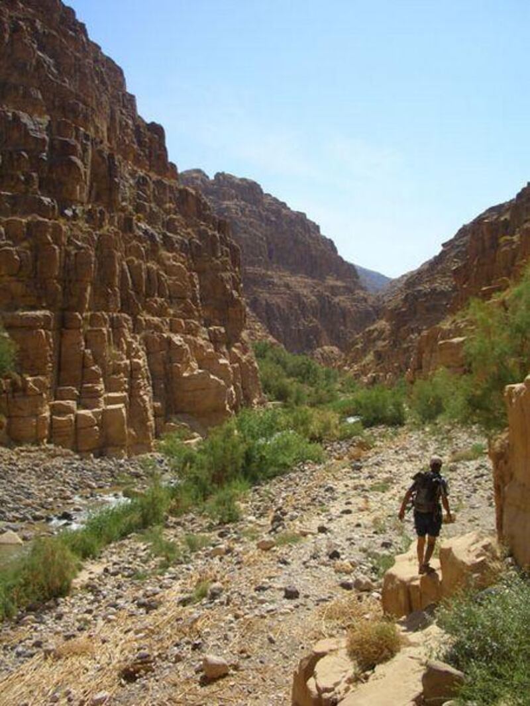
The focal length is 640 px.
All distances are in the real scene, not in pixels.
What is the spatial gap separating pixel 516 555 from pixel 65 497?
1816cm

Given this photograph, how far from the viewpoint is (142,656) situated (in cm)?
852

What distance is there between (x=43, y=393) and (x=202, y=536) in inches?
614

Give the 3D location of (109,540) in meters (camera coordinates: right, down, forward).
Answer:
(-3.75, 4.52, 15.58)

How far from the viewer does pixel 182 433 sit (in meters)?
31.8

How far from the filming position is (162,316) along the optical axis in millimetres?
36375

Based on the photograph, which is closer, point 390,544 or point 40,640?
point 40,640

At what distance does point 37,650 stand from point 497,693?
745 centimetres

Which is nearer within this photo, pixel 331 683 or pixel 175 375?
pixel 331 683

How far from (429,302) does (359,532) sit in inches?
2533

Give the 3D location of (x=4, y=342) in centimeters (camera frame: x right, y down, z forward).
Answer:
(-1067, -42, 2647)

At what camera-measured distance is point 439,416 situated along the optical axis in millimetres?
26312

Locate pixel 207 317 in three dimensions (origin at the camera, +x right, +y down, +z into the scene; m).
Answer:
(-3.71, -2.30, 41.78)

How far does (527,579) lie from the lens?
6070 mm

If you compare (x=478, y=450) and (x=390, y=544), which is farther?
(x=478, y=450)

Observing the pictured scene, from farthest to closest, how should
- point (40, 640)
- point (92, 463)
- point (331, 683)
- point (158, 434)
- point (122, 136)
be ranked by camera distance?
point (122, 136), point (158, 434), point (92, 463), point (40, 640), point (331, 683)

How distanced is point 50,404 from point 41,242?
7.64m

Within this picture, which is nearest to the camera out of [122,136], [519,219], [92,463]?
[92,463]

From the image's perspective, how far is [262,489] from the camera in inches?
789

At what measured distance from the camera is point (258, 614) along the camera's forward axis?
30.1 feet

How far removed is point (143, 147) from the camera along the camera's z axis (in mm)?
46531

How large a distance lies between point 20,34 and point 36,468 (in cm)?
2747

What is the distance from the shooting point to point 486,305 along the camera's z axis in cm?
1577
